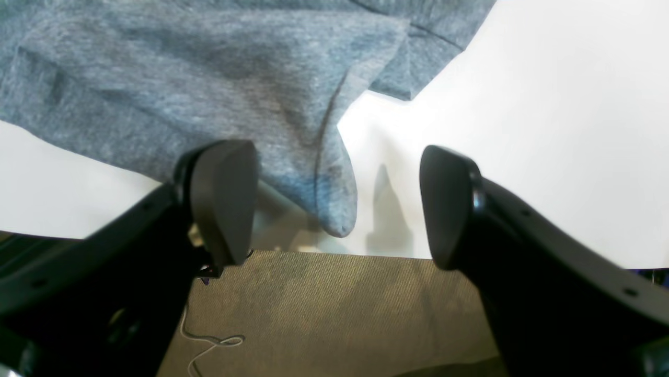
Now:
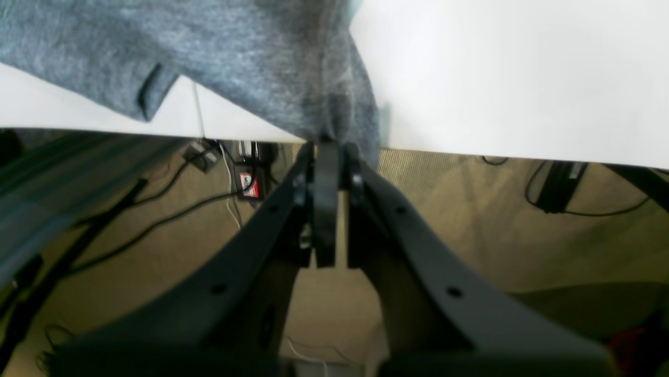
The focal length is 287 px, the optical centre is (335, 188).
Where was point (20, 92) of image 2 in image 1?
[91, 210]
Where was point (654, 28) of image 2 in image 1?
[515, 184]
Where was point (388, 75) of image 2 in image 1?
[368, 207]
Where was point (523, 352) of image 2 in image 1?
on the gripper
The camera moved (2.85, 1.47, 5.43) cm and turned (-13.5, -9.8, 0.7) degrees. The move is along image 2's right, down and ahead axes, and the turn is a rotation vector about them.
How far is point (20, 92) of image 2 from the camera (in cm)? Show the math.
Same point in image 1: (91, 210)
Lens distortion: too large to triangulate
Estimated depth ≈ 11.8 cm
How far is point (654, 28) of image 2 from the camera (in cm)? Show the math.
Same point in image 1: (515, 184)
Lens distortion: too large to triangulate
Estimated depth ≈ 10.4 cm
